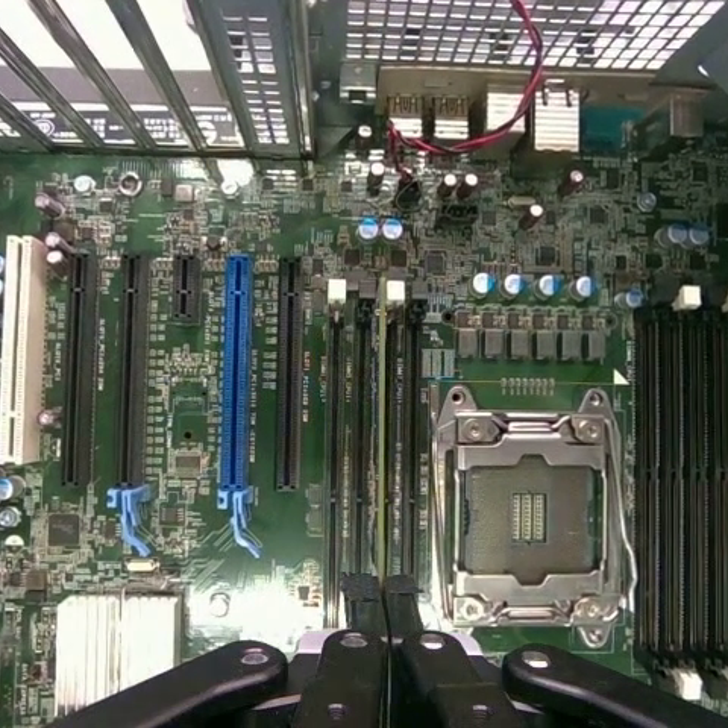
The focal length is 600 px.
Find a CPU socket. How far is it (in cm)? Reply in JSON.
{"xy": [528, 508], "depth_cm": 23.9}
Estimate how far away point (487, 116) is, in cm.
21.9
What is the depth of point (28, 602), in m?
0.23
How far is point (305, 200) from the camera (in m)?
0.24
